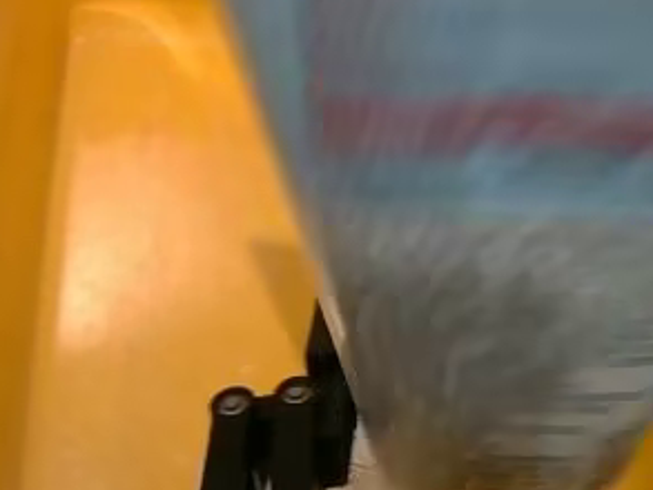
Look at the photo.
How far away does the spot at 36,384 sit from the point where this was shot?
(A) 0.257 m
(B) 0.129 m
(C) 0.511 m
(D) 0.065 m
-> A
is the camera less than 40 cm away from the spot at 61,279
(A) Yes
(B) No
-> A
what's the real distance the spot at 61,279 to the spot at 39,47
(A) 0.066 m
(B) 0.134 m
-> A
